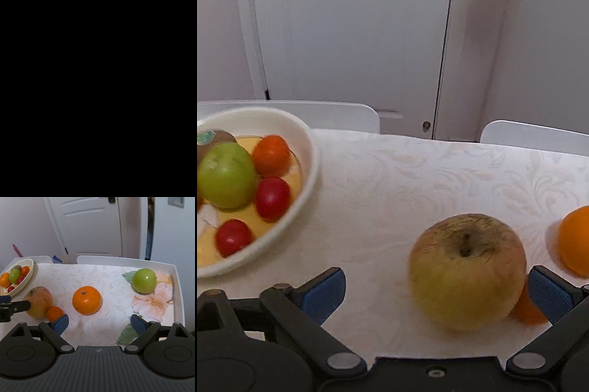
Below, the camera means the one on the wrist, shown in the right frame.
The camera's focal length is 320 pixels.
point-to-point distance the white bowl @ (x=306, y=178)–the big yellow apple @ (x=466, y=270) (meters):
0.156
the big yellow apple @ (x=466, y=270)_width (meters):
0.067
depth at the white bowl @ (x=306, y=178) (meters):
0.241
